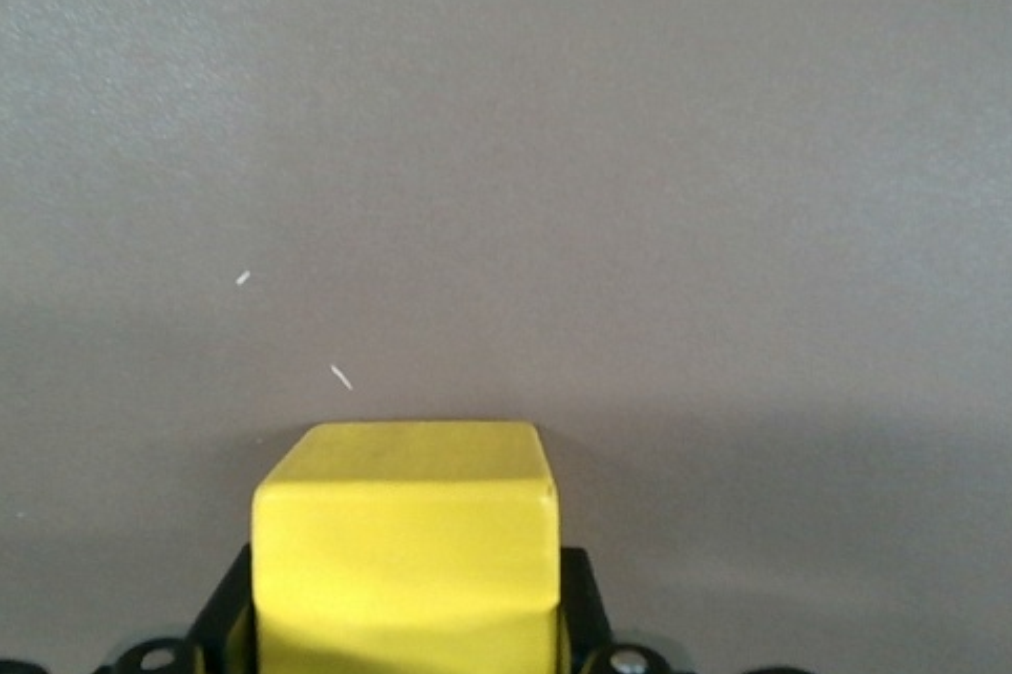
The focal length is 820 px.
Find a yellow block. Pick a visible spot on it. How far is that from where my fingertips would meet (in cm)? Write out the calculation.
Where the fingertips would meet: at (420, 593), depth: about 16.4 cm
Yellow block: at (406, 536), depth: about 13.5 cm
Ahead = object depth - fingertip depth = 13.5 - 16.4 = -2.9 cm
Right of the fingertips: about 0.0 cm
Down from the fingertips: about -2.0 cm
Straight-line distance = sqrt(ahead^2 + right^2 + down^2) = sqrt((-2.9)^2 + 0.0^2 + (-2.0)^2) = 3.5 cm
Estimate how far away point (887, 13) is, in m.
0.174
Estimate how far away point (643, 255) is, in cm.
17.6
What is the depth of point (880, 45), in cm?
17.4
